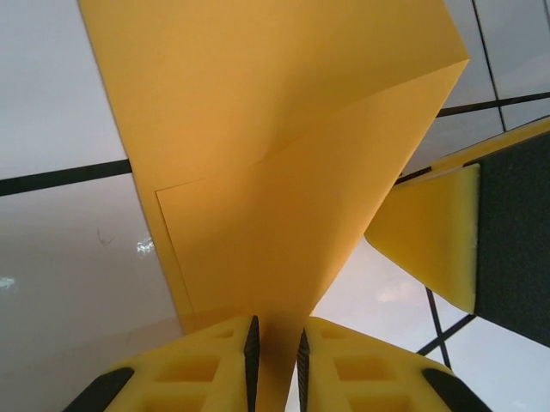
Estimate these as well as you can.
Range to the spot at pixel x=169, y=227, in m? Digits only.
0.100
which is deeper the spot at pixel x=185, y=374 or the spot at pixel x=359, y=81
spot at pixel x=359, y=81
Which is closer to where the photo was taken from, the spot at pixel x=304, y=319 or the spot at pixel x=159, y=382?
spot at pixel x=159, y=382
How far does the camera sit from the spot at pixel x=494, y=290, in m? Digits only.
0.076
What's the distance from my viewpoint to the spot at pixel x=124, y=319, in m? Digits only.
0.091
